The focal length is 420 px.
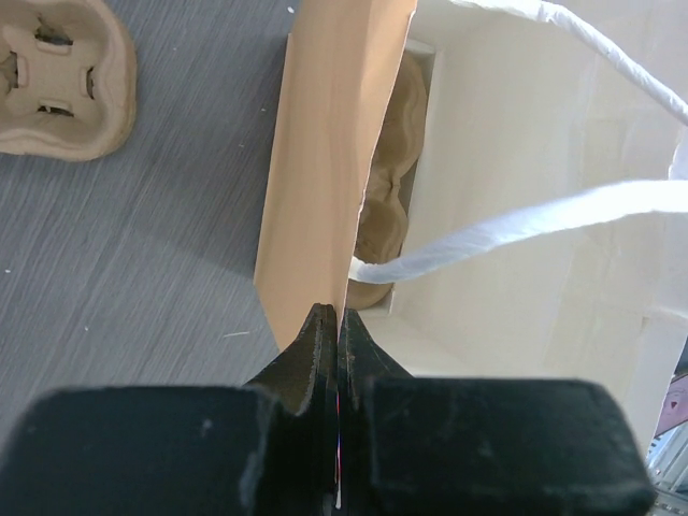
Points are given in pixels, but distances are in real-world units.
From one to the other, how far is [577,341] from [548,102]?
0.135 meters

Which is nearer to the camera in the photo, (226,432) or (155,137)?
(226,432)

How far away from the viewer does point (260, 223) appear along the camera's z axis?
0.374 meters

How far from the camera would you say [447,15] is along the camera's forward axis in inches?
11.13

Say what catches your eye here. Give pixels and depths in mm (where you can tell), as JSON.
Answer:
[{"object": "paper bag", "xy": [323, 161]}, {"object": "pulp carrier", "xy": [396, 161], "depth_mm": 352}]

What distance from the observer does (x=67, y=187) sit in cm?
32.8

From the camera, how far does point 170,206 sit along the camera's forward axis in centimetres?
35.1

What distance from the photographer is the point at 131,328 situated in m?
0.368

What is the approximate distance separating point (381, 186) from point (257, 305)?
15.7 centimetres

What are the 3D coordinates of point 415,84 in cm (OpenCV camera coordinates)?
(5.6, -14.1, 33.7)

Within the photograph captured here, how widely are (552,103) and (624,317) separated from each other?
12.3 centimetres

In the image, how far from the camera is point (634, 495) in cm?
2.9

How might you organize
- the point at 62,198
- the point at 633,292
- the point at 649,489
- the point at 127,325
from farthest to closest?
the point at 127,325 → the point at 62,198 → the point at 633,292 → the point at 649,489

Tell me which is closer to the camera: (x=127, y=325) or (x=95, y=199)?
(x=95, y=199)

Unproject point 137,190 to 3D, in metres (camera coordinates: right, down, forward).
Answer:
(-0.169, -0.056, 0.341)

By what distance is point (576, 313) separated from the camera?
23.1cm

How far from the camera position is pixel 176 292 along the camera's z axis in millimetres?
370

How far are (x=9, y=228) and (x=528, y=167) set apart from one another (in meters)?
0.380
